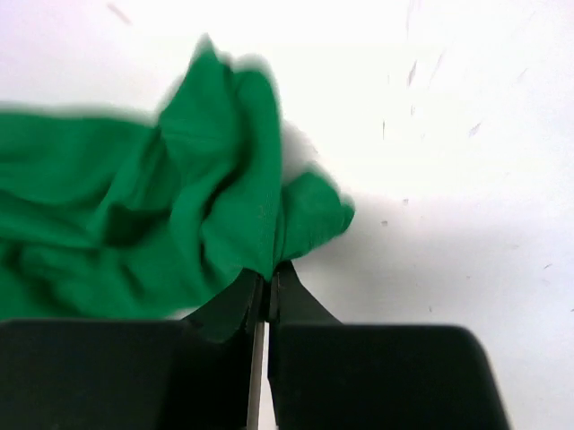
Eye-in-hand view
The distance from the camera to the spot at x=448, y=280 comes out to 26 cm.
A string stretched from the spot at x=526, y=261 to the spot at x=174, y=64 would measure 30 cm.
In this image, the depth of the spot at x=38, y=104 is roughly 28 cm.
Looking through the camera, the spot at x=375, y=90 is about 25 cm away.
The spot at x=448, y=280 and the spot at x=38, y=104 sit about 35 cm from each other.
